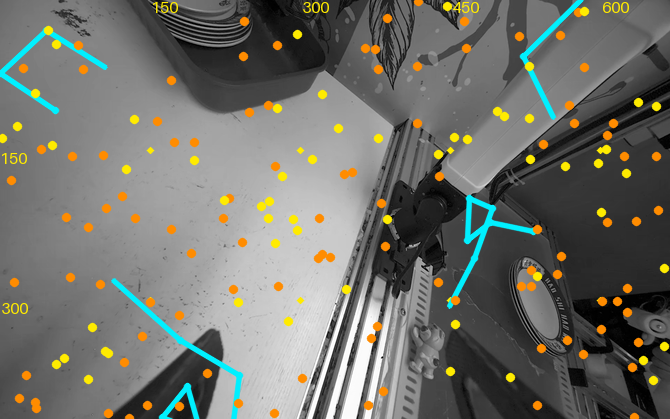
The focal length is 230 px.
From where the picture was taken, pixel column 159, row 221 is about 27 centimeters away.
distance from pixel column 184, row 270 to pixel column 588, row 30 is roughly 41 centimeters
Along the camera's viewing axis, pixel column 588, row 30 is 17 centimeters out.
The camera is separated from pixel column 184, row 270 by 26 centimeters.
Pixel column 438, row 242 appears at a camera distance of 46 centimeters.
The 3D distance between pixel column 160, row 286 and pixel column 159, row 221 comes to 7 centimeters.
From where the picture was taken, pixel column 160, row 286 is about 24 centimeters away.
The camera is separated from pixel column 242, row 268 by 29 centimeters.
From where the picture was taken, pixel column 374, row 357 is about 32 centimeters away.
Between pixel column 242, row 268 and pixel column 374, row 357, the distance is 21 centimeters.
